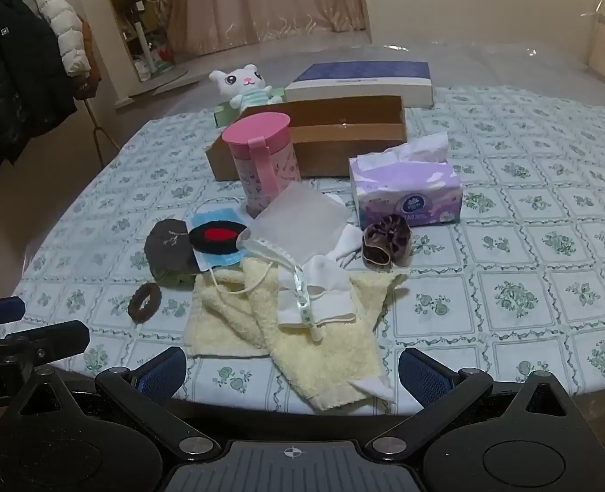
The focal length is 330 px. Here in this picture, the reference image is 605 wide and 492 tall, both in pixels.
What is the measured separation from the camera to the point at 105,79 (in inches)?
59.26

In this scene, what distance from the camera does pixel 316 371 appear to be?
278mm

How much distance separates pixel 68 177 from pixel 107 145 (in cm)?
35.4

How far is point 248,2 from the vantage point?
1.783 meters

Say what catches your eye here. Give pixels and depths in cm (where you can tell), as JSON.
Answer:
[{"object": "rack", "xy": [97, 129], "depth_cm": 151.8}, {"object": "cord", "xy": [302, 294]}]

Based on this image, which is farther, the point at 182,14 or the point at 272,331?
the point at 182,14

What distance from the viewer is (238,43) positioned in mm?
2018

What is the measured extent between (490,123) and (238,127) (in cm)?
52.3

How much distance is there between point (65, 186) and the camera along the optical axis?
4.431 ft

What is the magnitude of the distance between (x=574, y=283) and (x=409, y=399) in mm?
253

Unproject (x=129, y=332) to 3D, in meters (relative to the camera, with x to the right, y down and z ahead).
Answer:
(-0.221, 0.107, 0.370)

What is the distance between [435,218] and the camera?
39.5 cm

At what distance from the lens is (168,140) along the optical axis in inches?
31.62

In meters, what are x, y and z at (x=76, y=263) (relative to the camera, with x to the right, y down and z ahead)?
(-0.406, 0.024, 0.493)

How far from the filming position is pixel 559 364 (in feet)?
0.778

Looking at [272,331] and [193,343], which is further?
[193,343]

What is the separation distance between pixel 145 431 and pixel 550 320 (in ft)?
1.213

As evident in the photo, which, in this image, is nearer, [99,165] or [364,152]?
[364,152]
